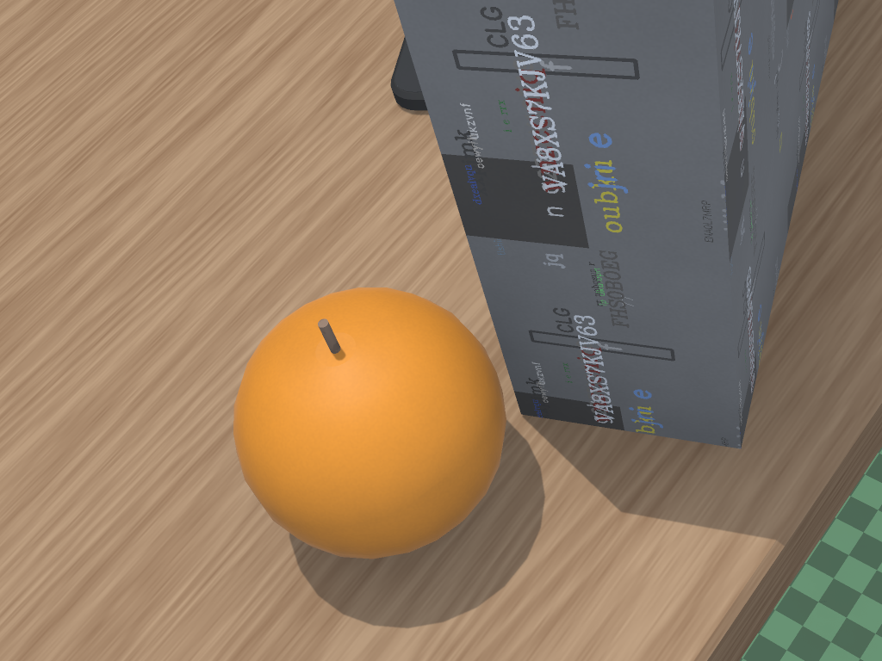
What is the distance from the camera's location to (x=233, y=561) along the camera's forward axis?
1.117 ft

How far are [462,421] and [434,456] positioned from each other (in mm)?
11

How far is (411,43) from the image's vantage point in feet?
0.802

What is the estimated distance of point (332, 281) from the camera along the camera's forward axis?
0.393m

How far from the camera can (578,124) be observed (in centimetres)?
24.8

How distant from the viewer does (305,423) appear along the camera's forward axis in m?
0.289

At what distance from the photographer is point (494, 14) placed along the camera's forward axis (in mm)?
232

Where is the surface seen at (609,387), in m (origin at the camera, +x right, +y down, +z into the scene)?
(0.043, 0.015, 0.323)

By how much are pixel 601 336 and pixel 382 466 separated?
0.062 m

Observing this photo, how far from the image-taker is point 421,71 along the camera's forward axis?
9.85 inches

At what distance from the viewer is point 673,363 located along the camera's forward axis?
0.305m

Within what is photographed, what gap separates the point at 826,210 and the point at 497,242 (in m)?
0.128

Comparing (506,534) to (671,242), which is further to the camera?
(506,534)

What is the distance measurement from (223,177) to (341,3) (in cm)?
9.1

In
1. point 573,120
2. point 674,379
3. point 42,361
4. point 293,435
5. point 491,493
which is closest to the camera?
point 573,120

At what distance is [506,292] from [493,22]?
84 millimetres

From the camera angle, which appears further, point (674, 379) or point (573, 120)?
point (674, 379)

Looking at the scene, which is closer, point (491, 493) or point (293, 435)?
point (293, 435)

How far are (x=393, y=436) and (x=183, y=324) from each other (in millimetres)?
132

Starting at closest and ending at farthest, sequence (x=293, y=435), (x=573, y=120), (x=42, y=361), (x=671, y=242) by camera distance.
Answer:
(x=573, y=120) < (x=671, y=242) < (x=293, y=435) < (x=42, y=361)

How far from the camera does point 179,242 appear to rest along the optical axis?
1.373 feet

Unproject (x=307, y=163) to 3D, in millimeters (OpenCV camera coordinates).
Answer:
(-45, -57, 428)

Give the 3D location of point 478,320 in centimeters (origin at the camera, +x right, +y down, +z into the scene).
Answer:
(1.1, -0.3, 37.2)
